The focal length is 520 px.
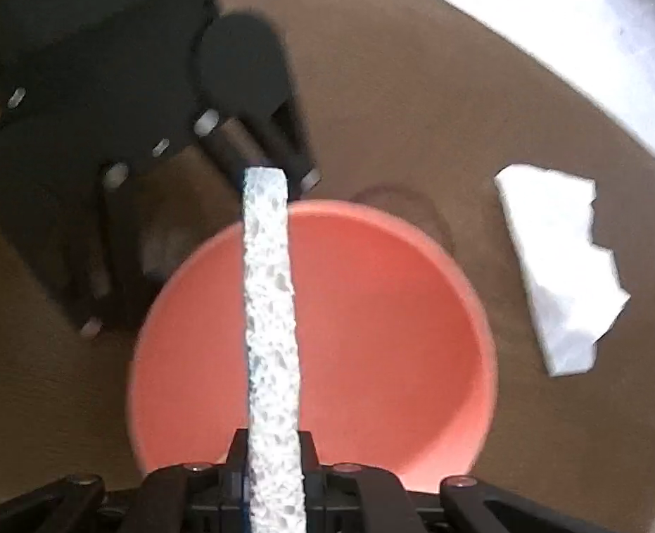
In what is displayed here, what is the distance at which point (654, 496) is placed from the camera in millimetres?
409

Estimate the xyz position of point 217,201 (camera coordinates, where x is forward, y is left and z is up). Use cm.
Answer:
(29.0, 6.1, 3.8)

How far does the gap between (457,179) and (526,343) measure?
12.8 cm

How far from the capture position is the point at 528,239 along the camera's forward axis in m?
0.377

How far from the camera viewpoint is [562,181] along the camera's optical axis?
0.406 m

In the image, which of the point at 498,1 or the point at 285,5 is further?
the point at 498,1

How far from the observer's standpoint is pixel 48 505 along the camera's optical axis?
7.4 centimetres

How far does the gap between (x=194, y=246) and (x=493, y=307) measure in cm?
20.7

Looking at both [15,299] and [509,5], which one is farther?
[509,5]

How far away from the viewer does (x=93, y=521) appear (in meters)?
0.077

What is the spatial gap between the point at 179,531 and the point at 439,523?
47 mm

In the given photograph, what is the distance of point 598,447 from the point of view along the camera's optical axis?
0.383 meters

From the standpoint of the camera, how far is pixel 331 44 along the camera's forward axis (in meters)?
0.343

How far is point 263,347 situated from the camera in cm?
11.2

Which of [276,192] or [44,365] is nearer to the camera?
[276,192]

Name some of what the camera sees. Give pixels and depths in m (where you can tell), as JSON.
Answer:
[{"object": "sponge", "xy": [271, 335], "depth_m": 0.114}, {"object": "bowl", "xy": [384, 342]}]

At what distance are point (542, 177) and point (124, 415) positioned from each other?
34.9 cm

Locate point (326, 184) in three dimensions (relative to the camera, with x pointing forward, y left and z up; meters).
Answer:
(0.319, 0.000, 0.050)
